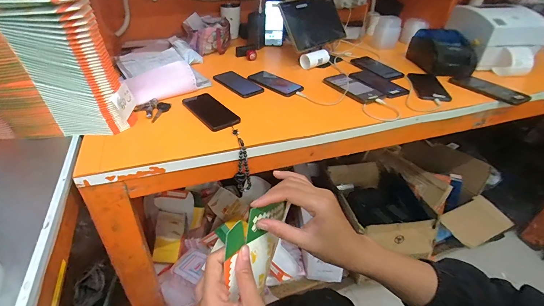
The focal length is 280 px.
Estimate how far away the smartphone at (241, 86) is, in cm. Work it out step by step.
Edge pixels: (213, 77), (263, 91)
Real size across the line of sight ≈ 15.4 cm
Size in the image = √((263 - 213)² + (91 - 77)²) = 52 px
Distance = focal length × real size / size in the image = 280 × 15.4 / 52 = 82.9 cm
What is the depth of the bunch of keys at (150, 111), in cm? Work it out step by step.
Edge pixels: (133, 111), (171, 105)
Real size across the line of sight ≈ 9.3 cm
Size in the image = √((171 - 133)² + (111 - 105)²) = 38 px
Distance = focal length × real size / size in the image = 280 × 9.3 / 38 = 68.5 cm
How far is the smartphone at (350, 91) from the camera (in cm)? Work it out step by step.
Edge pixels: (323, 79), (383, 97)
Real size across the line of sight ≈ 17.7 cm
Size in the image = √((383 - 323)² + (97 - 79)²) = 63 px
Distance = focal length × real size / size in the image = 280 × 17.7 / 63 = 78.7 cm
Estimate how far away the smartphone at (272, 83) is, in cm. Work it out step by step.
Edge pixels: (251, 74), (297, 92)
Real size across the line of sight ≈ 14.3 cm
Size in the image = √((297 - 251)² + (92 - 74)²) = 49 px
Distance = focal length × real size / size in the image = 280 × 14.3 / 49 = 81.7 cm
